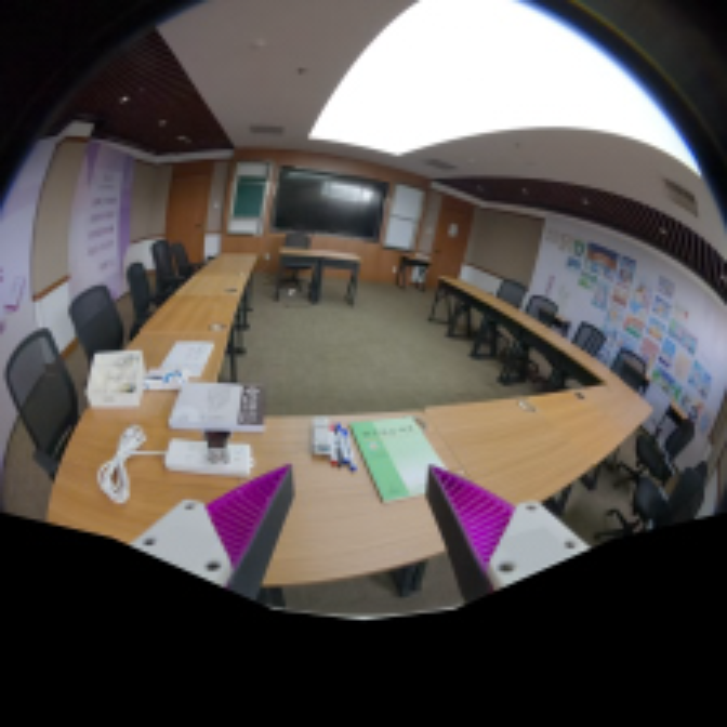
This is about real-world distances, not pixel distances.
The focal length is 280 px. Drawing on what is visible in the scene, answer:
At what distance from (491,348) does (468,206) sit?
447.2cm

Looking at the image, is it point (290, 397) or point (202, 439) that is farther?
point (290, 397)

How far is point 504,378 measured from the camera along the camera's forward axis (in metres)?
2.997

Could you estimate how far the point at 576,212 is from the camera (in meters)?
3.242

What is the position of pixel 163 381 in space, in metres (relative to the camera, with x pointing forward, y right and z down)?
(0.756, -0.653, 0.062)

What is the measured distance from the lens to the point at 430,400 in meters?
2.397

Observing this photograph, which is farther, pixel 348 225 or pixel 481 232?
pixel 481 232

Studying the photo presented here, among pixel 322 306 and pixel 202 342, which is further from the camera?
pixel 322 306

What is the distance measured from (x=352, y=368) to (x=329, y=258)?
2.010m

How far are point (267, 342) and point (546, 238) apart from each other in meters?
5.250

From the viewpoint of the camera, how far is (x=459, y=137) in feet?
7.814

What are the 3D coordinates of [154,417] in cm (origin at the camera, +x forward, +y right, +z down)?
(65.2, -61.6, 16.1)

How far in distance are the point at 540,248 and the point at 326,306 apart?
168.56 inches

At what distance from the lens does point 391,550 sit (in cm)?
48.8

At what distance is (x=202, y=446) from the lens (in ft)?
1.951

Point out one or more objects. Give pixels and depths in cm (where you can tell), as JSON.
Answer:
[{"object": "curved wooden table", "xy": [488, 439], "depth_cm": 86.8}, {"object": "coiled white cable", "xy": [121, 459]}, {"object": "green folder", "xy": [394, 455], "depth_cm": 73.4}, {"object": "white box", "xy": [215, 407], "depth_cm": 73.5}, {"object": "dark screen", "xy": [322, 202], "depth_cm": 496.8}]

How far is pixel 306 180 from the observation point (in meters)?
4.625

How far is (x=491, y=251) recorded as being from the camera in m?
5.880
